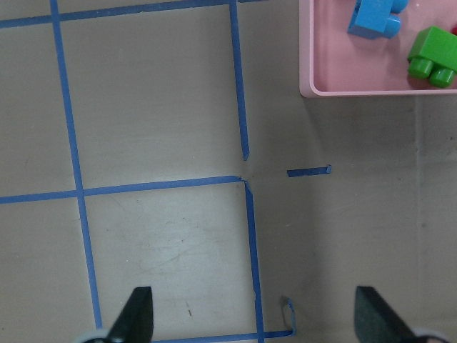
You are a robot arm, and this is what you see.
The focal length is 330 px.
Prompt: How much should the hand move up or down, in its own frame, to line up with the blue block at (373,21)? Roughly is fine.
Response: 8 in up

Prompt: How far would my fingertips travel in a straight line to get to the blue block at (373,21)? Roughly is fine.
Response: About 15 in

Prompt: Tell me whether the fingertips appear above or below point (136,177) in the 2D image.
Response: Below

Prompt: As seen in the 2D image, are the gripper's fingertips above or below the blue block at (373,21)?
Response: Below

